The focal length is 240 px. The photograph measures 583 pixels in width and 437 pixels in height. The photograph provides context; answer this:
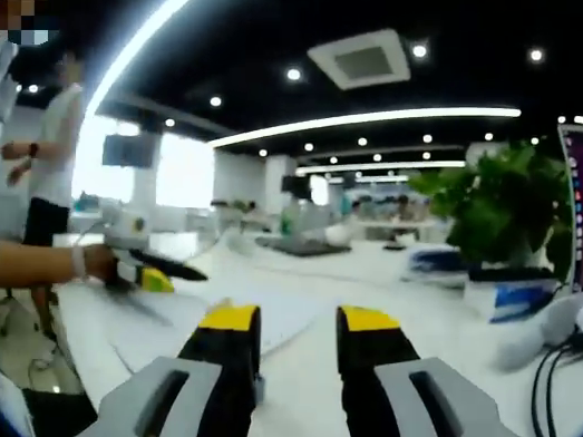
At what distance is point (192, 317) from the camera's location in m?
0.280

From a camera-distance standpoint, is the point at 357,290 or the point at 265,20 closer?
the point at 357,290

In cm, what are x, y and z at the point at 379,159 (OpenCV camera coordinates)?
(210.9, -137.6, 526.7)

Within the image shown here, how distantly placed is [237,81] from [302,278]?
353.0cm

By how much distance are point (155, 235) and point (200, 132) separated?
461.3 cm

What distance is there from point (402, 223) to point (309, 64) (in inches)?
102.58

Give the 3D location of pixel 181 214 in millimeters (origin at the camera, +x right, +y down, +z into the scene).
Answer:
(-2296, -51, 4564)

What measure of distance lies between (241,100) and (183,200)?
2396 mm

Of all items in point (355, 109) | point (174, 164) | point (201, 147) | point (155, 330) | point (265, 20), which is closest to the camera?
point (155, 330)

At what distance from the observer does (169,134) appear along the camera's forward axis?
14.440 ft

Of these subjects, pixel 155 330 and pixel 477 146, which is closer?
pixel 155 330

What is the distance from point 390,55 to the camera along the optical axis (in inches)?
78.38

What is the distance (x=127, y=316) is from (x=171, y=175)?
4.911 metres

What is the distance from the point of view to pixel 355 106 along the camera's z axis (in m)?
3.747

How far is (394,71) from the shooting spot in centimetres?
230.5

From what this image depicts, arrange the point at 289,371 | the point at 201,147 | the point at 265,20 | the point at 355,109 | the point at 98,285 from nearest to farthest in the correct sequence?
the point at 289,371, the point at 98,285, the point at 265,20, the point at 355,109, the point at 201,147

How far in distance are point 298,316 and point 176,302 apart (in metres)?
0.185

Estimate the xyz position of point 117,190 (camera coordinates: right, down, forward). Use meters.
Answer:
(-3.170, -0.448, 3.445)

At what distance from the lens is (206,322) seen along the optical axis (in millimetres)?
85

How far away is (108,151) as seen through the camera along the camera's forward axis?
1.764 meters

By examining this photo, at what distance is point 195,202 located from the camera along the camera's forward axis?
493.6 centimetres

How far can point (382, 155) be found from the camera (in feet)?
17.255
